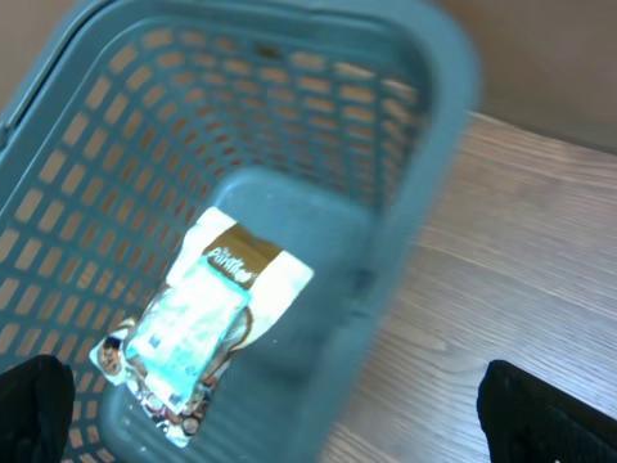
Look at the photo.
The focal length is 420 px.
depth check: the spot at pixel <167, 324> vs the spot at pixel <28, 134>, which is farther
The farther one is the spot at pixel <167, 324>.
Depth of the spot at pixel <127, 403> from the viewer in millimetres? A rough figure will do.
About 450 mm.
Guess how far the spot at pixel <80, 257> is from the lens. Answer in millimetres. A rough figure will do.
Depth: 369 mm.
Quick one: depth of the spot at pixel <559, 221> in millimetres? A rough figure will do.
452 mm, roughly.
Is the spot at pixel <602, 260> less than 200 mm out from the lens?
no
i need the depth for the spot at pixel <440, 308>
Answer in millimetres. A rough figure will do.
That's 449 mm.
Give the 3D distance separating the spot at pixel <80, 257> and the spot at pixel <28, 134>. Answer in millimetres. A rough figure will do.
That's roughly 123 mm.
